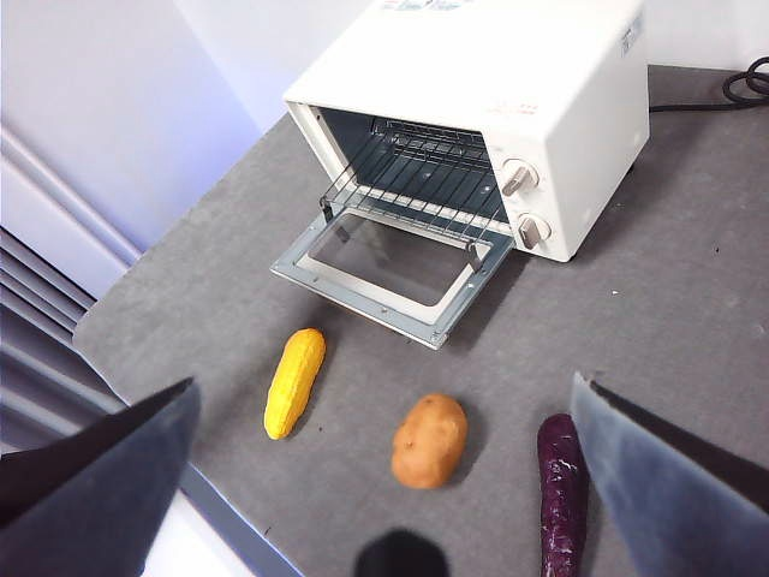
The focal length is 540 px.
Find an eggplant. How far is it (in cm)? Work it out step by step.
Position in the image: (562, 492)
Opposite edges: (541, 496), (588, 494)
Size in the image = √((588 − 541)² + (496 − 494)²) = 47 px
True size ≈ 3.8 cm
Distance = focal length × true size / size in the image = 540 × 3.8 / 47 = 43.7 cm
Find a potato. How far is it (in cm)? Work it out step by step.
Position in the image: (429, 440)
Opposite edges: (414, 488), (445, 394)
Size in the image = √((445 − 414)² + (488 − 394)²) = 99 px
True size ≈ 9.1 cm
Distance = focal length × true size / size in the image = 540 × 9.1 / 99 = 49.6 cm
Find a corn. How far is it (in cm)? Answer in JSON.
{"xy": [294, 384], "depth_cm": 61.5}
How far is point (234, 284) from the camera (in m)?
0.807
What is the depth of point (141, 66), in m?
1.414
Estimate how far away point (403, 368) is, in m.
0.615
